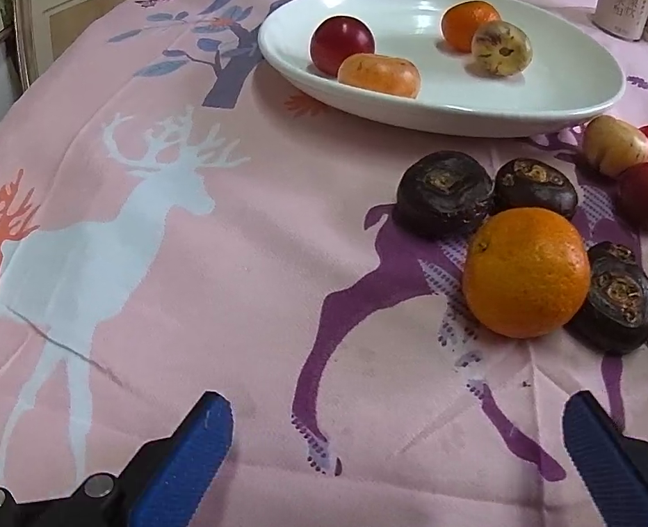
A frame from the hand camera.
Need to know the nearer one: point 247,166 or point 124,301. Point 124,301 is closer to the camera.
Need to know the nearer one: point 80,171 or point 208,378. Point 208,378 is closer to the camera.
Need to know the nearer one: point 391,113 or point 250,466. Point 250,466 is closer to the camera.
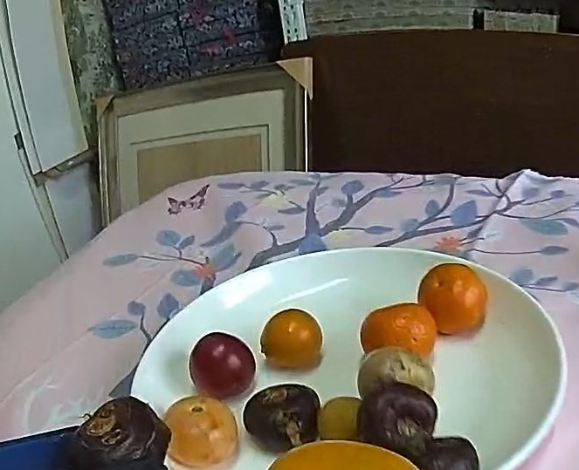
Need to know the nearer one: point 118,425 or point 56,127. Point 118,425 is closer to the camera.
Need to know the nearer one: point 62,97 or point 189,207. Point 189,207 is closer to the camera.
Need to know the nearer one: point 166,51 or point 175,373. Point 175,373 is closer to the camera.
